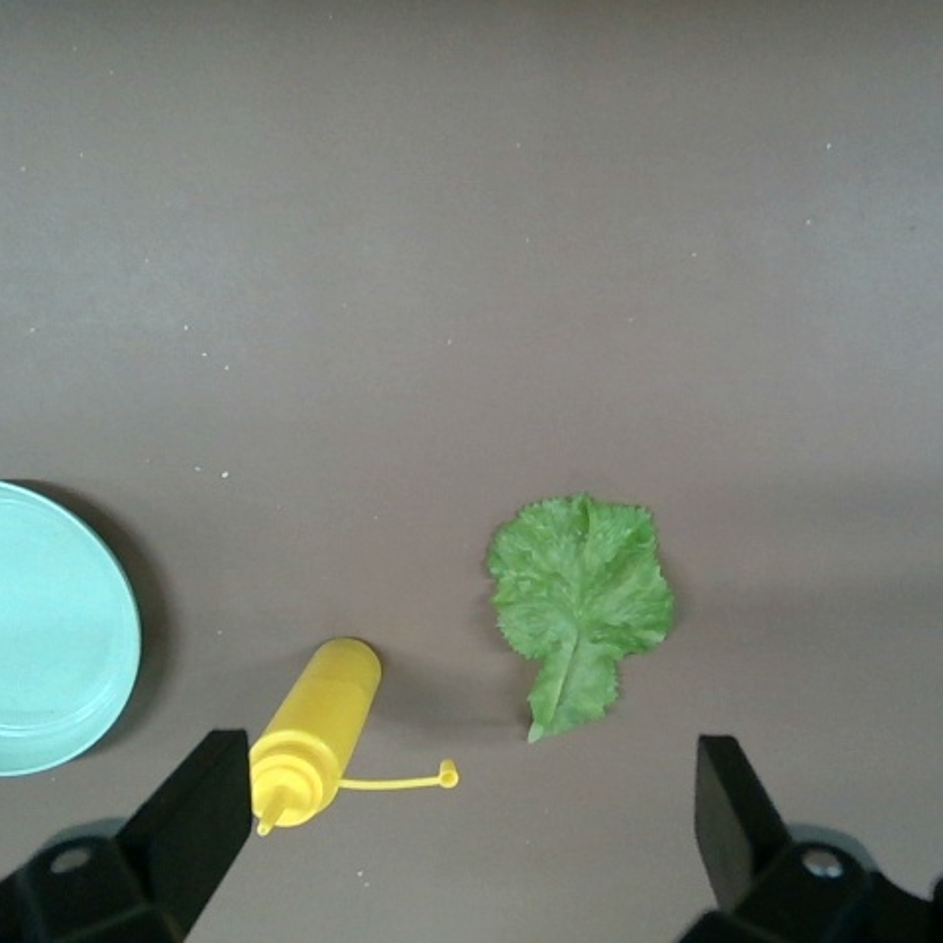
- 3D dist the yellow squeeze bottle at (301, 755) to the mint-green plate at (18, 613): 266 millimeters
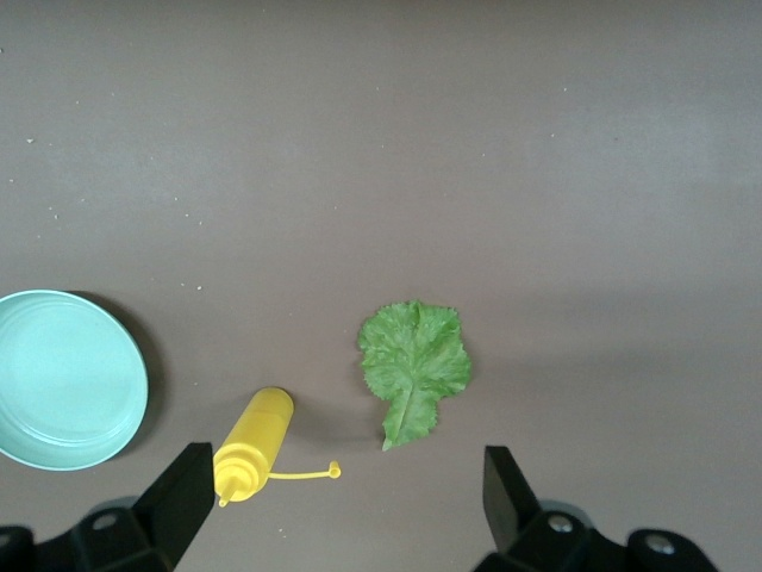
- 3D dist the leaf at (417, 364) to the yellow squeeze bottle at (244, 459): 203 millimeters
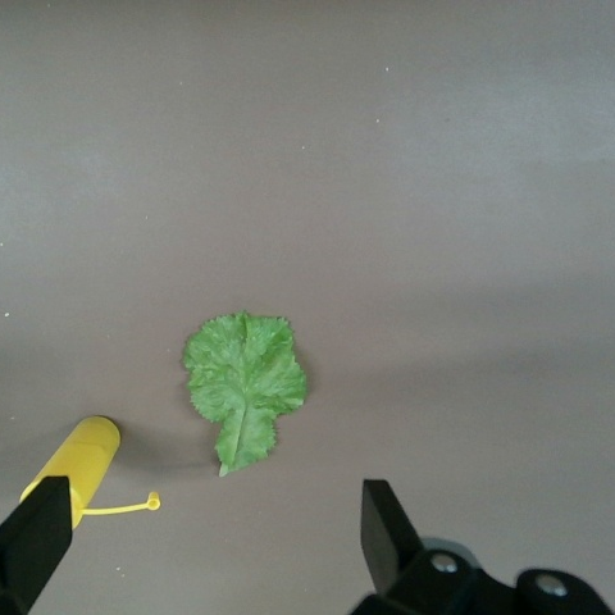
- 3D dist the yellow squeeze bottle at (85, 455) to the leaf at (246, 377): 164 millimeters
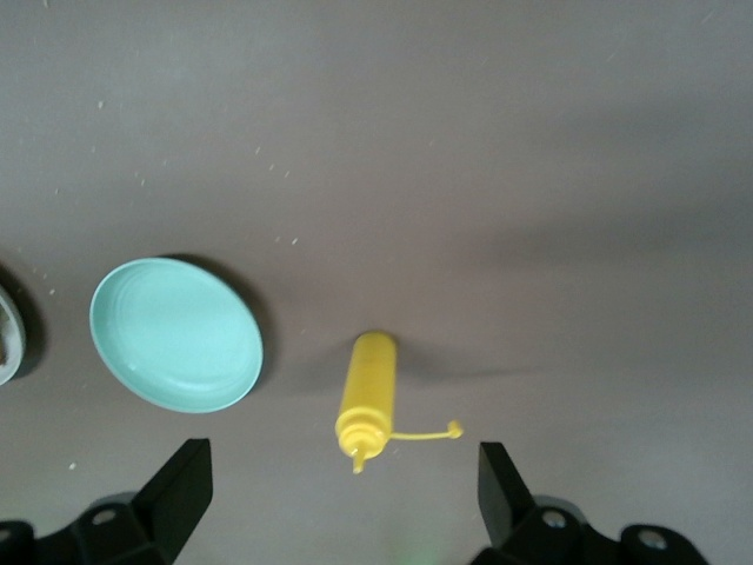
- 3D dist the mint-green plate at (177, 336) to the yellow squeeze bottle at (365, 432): 280 millimeters
